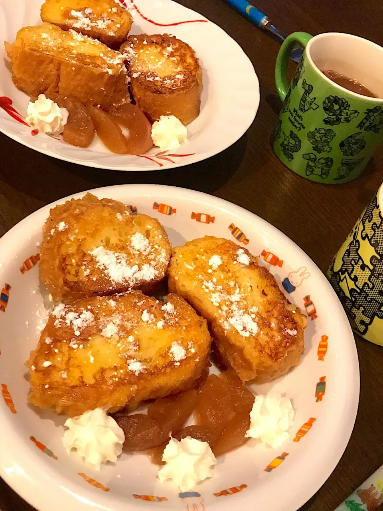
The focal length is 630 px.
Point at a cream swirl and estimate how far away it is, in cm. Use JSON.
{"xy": [94, 437], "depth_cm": 34.3}
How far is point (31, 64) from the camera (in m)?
0.48
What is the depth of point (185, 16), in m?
0.58
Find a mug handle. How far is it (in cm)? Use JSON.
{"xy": [285, 58], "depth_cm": 50.9}
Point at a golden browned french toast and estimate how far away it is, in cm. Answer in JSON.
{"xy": [117, 352], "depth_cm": 37.1}
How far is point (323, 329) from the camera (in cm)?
39.8
